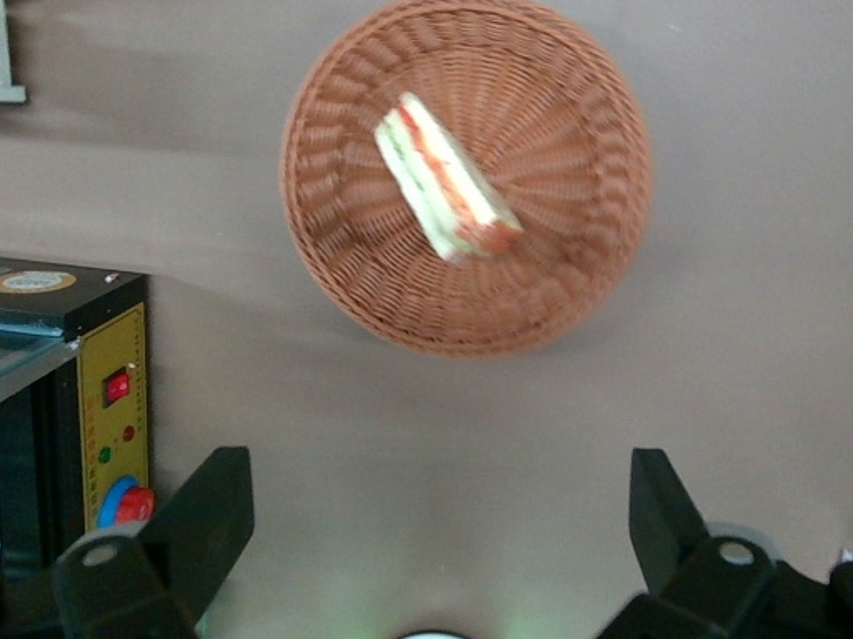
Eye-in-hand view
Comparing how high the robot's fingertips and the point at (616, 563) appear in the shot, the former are higher.
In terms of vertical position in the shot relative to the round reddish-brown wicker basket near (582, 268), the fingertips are further down.
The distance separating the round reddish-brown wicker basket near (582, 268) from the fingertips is 39.4cm.
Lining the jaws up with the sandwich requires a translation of 2.2cm to the left and 5.4cm up.
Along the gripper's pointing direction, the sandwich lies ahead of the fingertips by 31.6cm.
